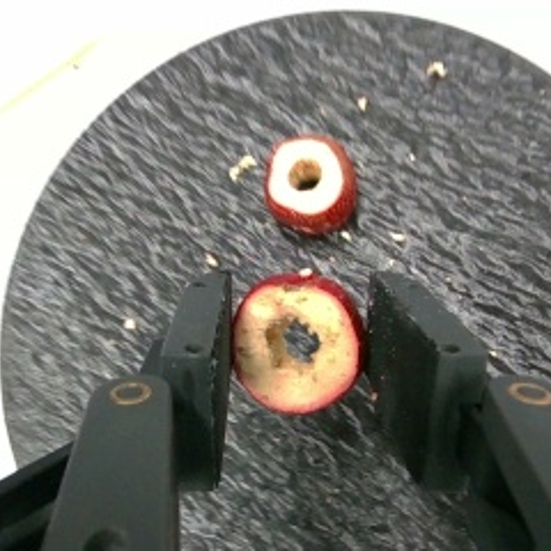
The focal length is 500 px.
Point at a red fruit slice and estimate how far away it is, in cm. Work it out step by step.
Location: (311, 180)
Edge pixels: (311, 136), (311, 233)
Size in pixels = 233 − 136 = 97 px
True size ≈ 3.0 cm
Depth = focal length × true size ÷ size in pixels = 500 × 3.0 ÷ 97 = 15.5 cm
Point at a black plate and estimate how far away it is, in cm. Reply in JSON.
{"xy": [483, 152], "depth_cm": 15.2}
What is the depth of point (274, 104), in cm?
17.7
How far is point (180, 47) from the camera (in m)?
0.214
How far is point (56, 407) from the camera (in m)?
0.172
